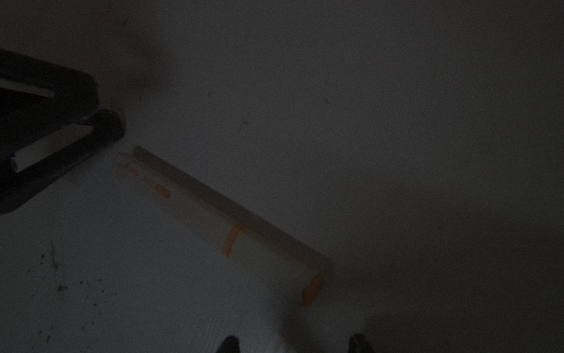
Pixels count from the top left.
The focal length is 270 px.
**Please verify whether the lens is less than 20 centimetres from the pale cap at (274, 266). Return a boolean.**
True

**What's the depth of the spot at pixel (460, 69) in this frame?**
9.4 centimetres or so.

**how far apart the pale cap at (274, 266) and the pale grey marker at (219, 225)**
Somewhere around 2.9 centimetres.

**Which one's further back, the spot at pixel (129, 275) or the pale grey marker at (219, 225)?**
My answer is the spot at pixel (129, 275).

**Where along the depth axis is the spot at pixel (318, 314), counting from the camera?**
I'd say 10.1 centimetres.

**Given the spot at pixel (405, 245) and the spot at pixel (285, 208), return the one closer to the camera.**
It's the spot at pixel (405, 245).

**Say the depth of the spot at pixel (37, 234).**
Roughly 20.2 centimetres from the viewpoint.

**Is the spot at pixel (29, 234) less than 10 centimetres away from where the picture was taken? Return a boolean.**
False

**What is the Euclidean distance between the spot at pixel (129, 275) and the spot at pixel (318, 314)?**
It's about 10.9 centimetres.

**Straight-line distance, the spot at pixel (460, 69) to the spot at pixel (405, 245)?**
Looks like 5.9 centimetres.

